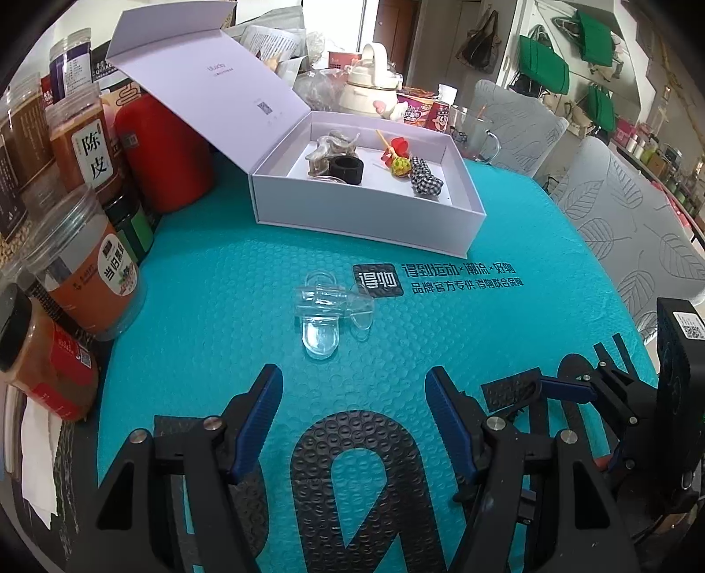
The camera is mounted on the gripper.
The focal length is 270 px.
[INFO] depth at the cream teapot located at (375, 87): 32 cm
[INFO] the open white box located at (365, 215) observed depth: 24 cm
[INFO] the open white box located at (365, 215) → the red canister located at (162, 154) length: 23 cm
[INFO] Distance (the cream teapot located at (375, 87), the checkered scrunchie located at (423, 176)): 19 cm
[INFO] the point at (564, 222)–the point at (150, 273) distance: 59 cm
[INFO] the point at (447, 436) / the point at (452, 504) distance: 10 cm
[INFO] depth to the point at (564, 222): 35 cm
